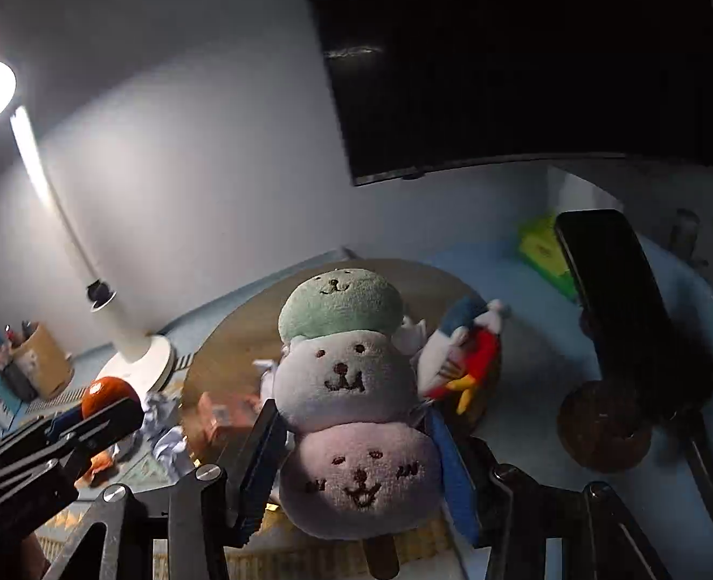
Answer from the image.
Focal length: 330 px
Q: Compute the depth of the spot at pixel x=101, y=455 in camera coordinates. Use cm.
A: 25.8 centimetres from the camera.
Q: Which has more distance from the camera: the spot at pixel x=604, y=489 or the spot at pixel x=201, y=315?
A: It's the spot at pixel x=201, y=315.
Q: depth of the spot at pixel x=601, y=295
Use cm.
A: Approximately 18.4 centimetres.
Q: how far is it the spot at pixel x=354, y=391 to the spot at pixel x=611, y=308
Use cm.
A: Roughly 19.0 centimetres.
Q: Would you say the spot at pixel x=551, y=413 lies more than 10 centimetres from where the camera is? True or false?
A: true
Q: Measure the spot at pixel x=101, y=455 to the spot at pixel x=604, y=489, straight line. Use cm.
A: I get 42.9 centimetres.
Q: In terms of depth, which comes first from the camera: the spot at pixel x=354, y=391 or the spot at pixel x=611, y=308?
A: I'd say the spot at pixel x=354, y=391.
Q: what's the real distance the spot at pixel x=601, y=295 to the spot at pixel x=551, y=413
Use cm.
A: About 12.0 centimetres, straight-line.
